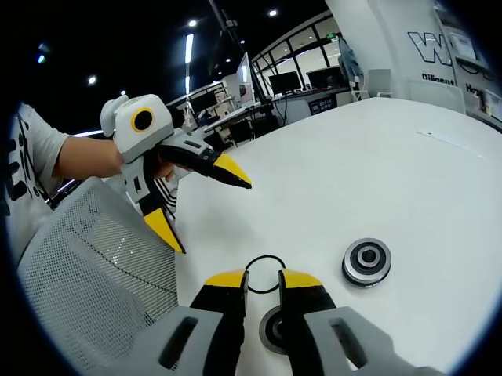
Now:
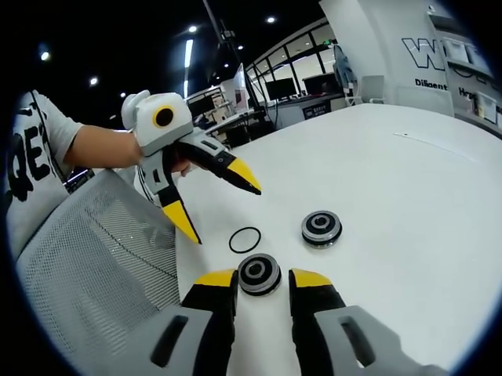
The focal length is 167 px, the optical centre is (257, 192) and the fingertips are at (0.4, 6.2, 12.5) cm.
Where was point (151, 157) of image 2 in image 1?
[132, 164]
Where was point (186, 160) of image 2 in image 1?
[169, 164]
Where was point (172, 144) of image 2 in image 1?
[153, 148]
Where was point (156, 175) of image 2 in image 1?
[137, 182]
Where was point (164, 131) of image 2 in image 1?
[144, 135]
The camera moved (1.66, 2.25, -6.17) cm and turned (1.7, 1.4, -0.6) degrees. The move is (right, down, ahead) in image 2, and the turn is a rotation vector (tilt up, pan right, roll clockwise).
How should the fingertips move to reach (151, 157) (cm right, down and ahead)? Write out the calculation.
In image 1: (132, 164)
Lens distortion: too large to triangulate
Depth ~ 17.3 cm
Right of the camera ~ -13.1 cm
Down from the camera ~ -4.3 cm
Offset = (right, down, depth) - fingertips = (-13.1, -4.3, 17.3) - (0.4, 6.2, 12.5) = (-13.5, -10.5, 4.8) cm
Between the fingers? no
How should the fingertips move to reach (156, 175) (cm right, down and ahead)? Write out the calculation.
In image 1: (137, 182)
Lens distortion: too large to triangulate
Depth ~ 16.4 cm
Right of the camera ~ -11.5 cm
Down from the camera ~ -2.0 cm
Offset = (right, down, depth) - fingertips = (-11.5, -2.0, 16.4) - (0.4, 6.2, 12.5) = (-11.9, -8.2, 3.9) cm
Between the fingers? no
